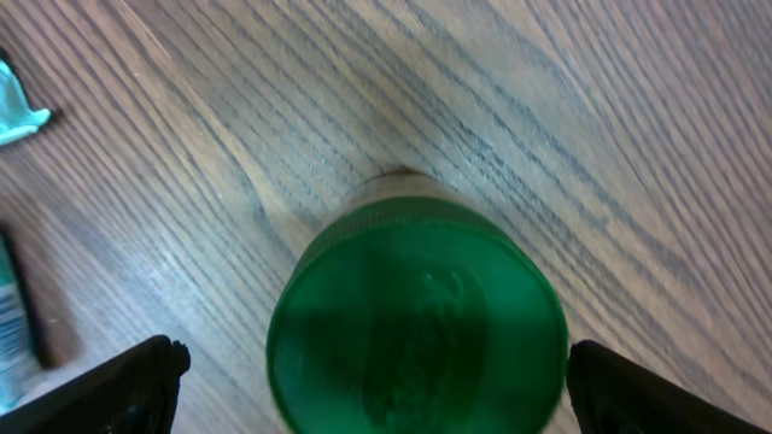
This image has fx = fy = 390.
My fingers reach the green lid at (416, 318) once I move 7 mm right, 17 mm up and 6 mm back.
